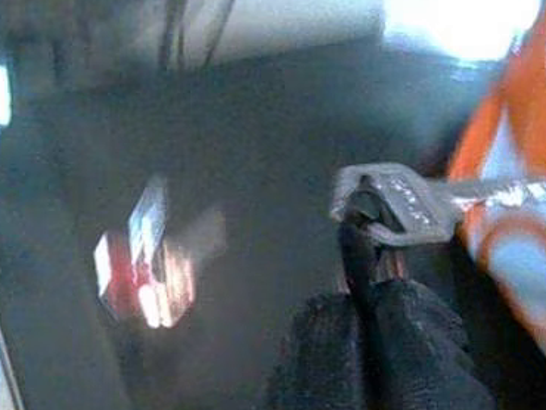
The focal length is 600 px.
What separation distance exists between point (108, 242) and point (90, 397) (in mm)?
59

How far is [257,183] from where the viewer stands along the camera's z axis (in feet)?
0.846

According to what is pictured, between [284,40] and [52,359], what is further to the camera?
[284,40]

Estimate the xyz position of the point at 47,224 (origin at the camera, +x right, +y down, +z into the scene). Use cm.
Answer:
(-8.6, 0.8, 23.3)

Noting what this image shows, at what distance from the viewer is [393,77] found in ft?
0.987

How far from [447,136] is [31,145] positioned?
18.8 cm

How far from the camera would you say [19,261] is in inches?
8.85

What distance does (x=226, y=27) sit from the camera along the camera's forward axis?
0.977 ft

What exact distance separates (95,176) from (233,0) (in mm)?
120

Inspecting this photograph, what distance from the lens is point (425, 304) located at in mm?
82

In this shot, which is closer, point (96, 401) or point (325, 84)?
point (96, 401)

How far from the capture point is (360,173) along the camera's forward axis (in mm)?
109

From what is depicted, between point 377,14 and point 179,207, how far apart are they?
0.155 meters

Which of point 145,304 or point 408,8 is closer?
point 145,304

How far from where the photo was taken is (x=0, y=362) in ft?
0.679

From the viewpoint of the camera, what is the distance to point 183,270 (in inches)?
9.10

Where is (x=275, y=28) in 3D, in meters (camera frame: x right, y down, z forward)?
(0.001, -0.087, 0.302)
